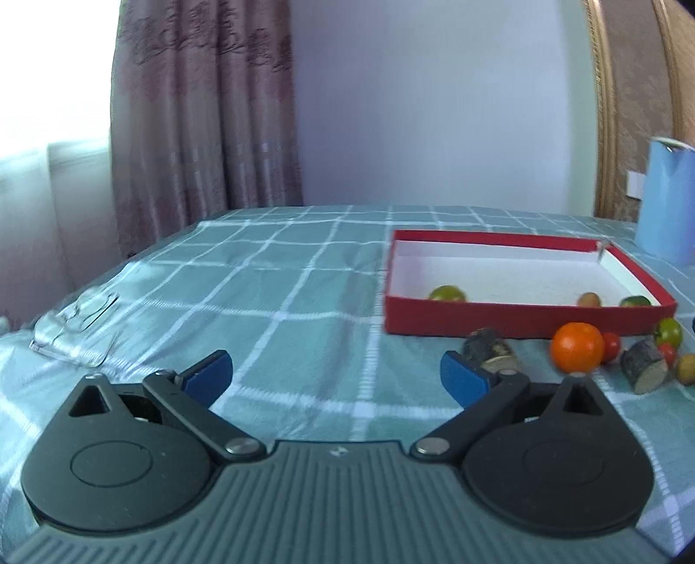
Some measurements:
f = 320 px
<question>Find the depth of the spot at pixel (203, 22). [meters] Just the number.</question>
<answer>0.686</answer>
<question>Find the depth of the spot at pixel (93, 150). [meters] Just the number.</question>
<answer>0.642</answer>
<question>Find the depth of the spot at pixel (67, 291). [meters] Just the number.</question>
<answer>0.633</answer>
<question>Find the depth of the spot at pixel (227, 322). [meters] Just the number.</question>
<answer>0.278</answer>
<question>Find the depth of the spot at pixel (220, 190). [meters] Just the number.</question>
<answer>0.961</answer>
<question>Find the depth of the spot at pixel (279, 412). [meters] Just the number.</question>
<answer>0.178</answer>
